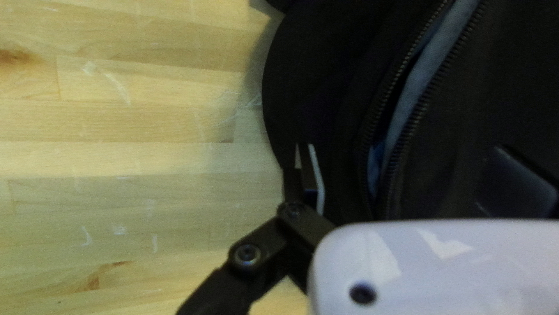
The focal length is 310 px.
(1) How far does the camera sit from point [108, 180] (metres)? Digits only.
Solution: 0.223
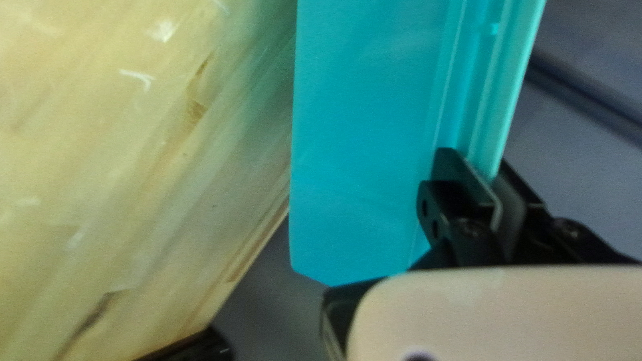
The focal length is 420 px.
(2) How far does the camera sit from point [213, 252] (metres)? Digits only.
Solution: 0.373
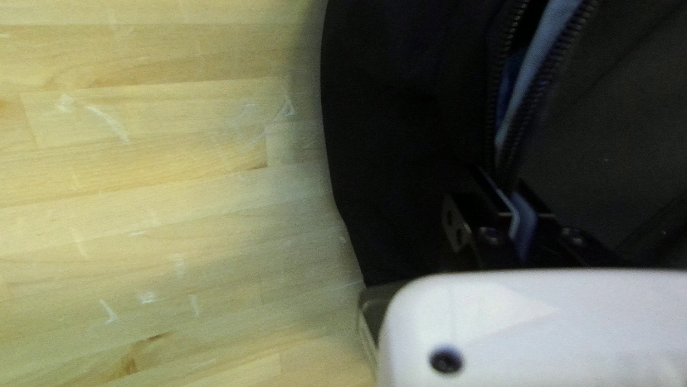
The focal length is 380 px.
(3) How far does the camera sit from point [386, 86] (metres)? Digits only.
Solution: 0.187
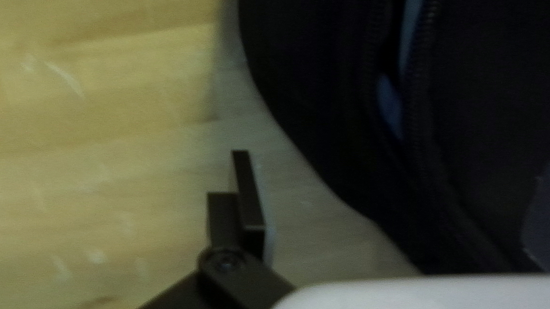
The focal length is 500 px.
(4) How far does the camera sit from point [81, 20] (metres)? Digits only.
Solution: 0.244
